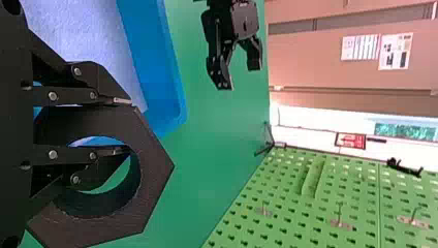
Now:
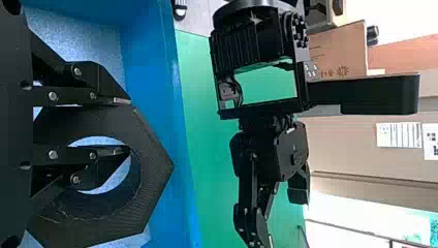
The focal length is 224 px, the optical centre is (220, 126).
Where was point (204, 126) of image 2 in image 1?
[180, 26]
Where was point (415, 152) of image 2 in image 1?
[372, 63]
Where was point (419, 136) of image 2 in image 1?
[378, 48]
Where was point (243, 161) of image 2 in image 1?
[210, 27]
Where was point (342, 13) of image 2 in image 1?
out of view
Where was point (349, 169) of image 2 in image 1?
[315, 83]
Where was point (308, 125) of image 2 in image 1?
[281, 43]
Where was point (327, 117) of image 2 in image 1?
[299, 33]
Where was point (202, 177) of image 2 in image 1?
[183, 70]
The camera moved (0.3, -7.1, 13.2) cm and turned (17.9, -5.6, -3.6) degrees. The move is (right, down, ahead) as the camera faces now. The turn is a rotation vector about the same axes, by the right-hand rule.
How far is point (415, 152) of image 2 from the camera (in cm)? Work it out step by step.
Same point in image 1: (372, 63)
Lens distortion: small
Corrected for the turn = (372, 63) rotated by (-17.9, 5.6, 3.6) degrees = (402, 143)
Disparity in x = 402 − 415 = -13 px
Pixels from centre = 402 − 220 = 182 px
Depth = (focal length × move right − pixels from centre × move ahead) ÷ disparity = (224 × 0.3 − 182 × 13.2) ÷ (-13) = (67.2 − 2402.4) ÷ (-13) = -2335.2 ÷ (-13) = 179.6 cm
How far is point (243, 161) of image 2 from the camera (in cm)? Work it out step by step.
Same point in image 1: (210, 27)
Lens distortion: small
Corrected for the turn = (210, 27) rotated by (-17.9, 5.6, 3.6) degrees = (236, 103)
Disparity in y = 103 − 161 = -58 px
Pixels from centre = 103 − 126 = -23 px
Depth = (focal length × move down − pixels from centre × move ahead) ÷ disparity = (224 × (-7.1) − (-23) × 13.2) ÷ (-58) = (-1590.4 − (-303.6)) ÷ (-58) = -1286.8 ÷ (-58) = 22.2 cm
